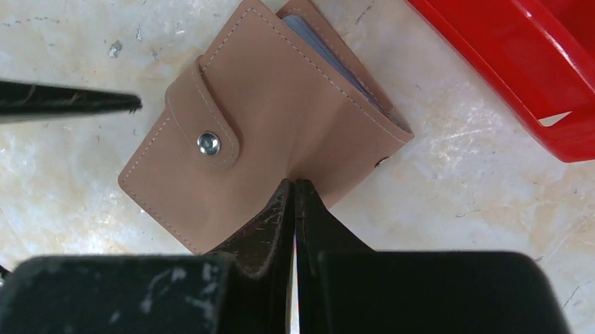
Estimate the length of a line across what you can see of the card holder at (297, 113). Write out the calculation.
True size ≈ 11.1 cm
Edge pixels: (154, 216), (350, 51)
Size in the image = sqrt((350 - 154)^2 + (216 - 51)^2) = 256 px
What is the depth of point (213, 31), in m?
0.16
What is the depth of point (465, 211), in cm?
15.3
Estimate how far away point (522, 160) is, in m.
0.14
